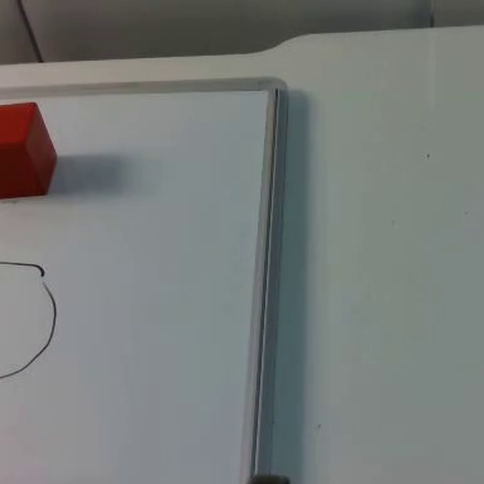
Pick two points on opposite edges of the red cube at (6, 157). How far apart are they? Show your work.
Real size ~ 6.7 cm
Edge pixels: (2, 105), (10, 198)
Size in pixels = sqrt((10 - 2)**2 + (198 - 105)**2) = 93 px
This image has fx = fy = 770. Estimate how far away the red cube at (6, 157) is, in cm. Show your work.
Depth = focal length * real size / size in pixels = 770 * 6.7 / 93 = 55.5 cm
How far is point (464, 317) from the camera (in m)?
0.488
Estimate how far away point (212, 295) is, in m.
0.507
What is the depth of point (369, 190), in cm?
57.4
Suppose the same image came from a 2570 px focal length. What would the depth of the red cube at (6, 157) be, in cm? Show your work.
Depth = focal length * real size / size in pixels = 2570 * 6.7 / 93 = 185.2 cm
